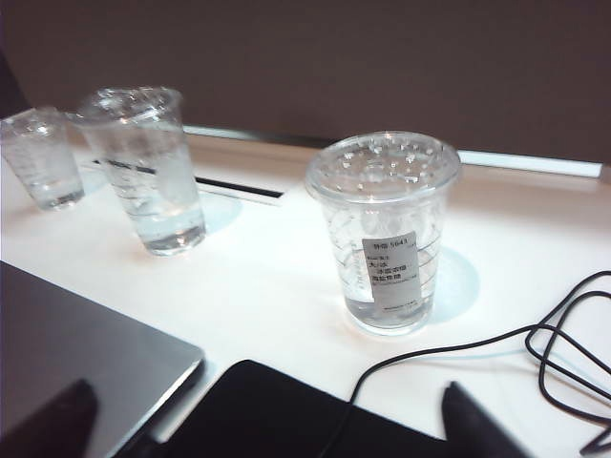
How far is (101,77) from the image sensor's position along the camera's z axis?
0.79m

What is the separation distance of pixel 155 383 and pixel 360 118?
0.39 metres

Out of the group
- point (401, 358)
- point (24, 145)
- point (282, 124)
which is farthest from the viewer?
point (282, 124)

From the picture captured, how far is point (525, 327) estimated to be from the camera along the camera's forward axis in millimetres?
288

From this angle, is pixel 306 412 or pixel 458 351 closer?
pixel 306 412

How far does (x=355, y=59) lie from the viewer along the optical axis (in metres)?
0.51

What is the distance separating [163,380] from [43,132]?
39.1cm

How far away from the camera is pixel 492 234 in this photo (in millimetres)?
396

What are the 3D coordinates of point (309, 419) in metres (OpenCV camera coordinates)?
(-0.001, 0.114, 0.259)

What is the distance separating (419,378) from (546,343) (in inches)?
3.46

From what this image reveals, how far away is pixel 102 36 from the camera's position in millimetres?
719

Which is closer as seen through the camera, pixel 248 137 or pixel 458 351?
pixel 458 351

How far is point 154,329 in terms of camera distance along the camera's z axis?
12.71 inches

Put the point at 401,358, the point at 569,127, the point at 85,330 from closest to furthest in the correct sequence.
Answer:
the point at 401,358
the point at 85,330
the point at 569,127

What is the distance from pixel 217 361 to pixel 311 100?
373 mm

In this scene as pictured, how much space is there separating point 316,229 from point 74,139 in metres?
0.60

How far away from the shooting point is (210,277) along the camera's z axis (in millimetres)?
400

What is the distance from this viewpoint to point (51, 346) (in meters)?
0.32

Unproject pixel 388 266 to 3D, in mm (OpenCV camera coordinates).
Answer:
(48, 24, 271)

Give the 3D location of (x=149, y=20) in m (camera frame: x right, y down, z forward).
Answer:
(-0.238, -0.305, 0.643)

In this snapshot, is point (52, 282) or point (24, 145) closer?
point (52, 282)

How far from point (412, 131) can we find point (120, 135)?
0.32 meters

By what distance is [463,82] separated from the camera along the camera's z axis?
45.5 cm
